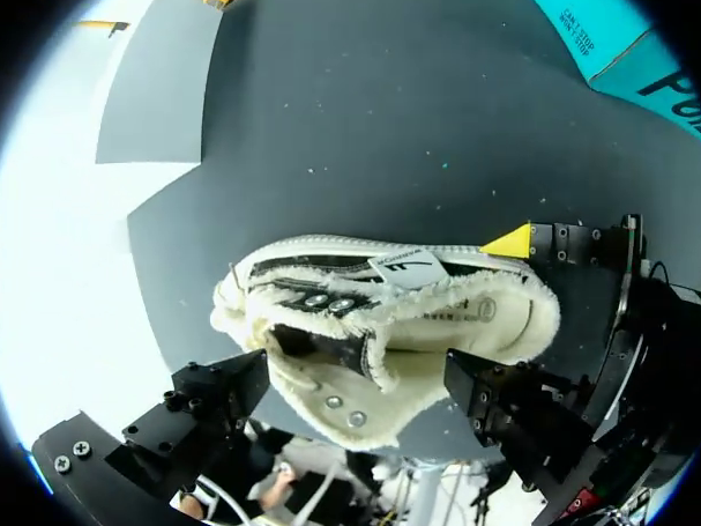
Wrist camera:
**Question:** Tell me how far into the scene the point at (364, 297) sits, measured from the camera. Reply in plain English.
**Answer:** Somewhere near 105 millimeters.

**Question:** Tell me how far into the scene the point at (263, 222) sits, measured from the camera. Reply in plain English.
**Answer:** Somewhere near 218 millimeters.

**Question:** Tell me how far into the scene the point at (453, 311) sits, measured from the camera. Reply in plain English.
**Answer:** Somewhere near 151 millimeters.

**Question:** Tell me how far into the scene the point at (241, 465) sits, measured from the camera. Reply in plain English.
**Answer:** Somewhere near 798 millimeters.

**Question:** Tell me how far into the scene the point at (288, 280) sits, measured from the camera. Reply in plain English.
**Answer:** Somewhere near 152 millimeters.

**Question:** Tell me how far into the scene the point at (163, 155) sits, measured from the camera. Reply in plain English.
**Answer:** Somewhere near 188 millimeters.

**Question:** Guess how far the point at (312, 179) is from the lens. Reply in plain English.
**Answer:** 191 millimeters, roughly.

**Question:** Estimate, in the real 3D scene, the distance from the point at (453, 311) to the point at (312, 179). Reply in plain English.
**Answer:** Somewhere around 147 millimeters.

